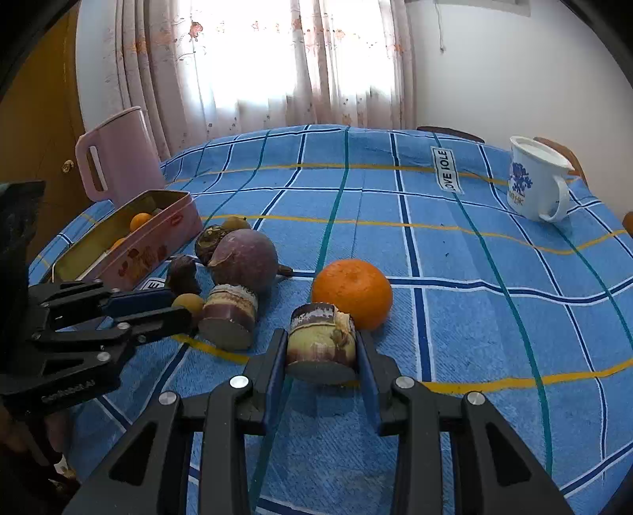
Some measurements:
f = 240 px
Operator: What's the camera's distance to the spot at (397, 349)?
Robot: 5.1 inches.
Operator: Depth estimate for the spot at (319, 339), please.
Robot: 3.9 inches.
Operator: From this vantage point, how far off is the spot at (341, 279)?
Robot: 5.3 inches.
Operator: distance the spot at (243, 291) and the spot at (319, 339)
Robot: 2.5 inches.
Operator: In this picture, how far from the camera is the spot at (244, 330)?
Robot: 5.1 inches.
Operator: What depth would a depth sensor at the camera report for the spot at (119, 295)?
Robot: 4.9 inches.
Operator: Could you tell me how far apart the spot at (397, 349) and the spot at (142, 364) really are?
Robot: 6.8 inches.
